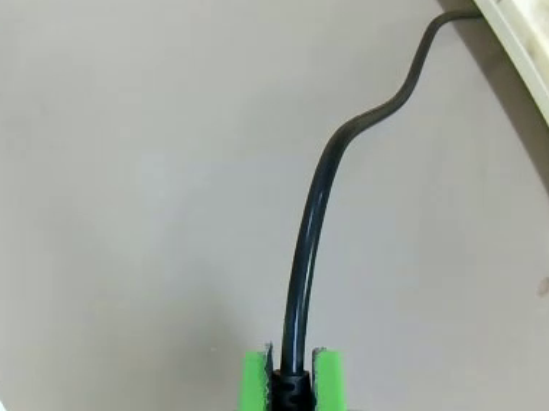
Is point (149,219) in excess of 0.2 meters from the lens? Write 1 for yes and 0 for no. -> 1
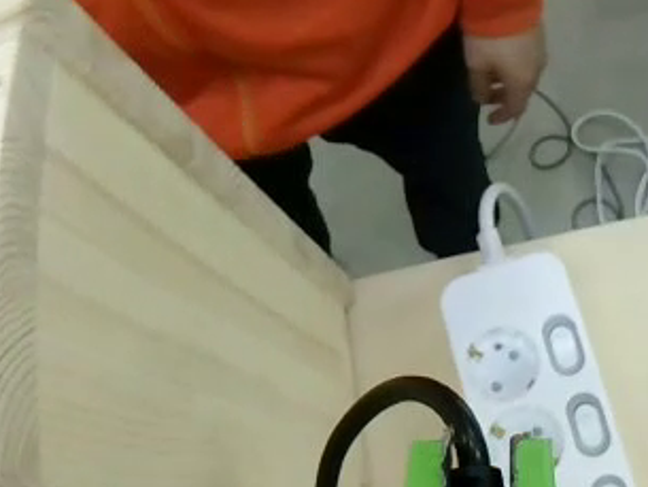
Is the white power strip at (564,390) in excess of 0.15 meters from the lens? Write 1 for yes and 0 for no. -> 1
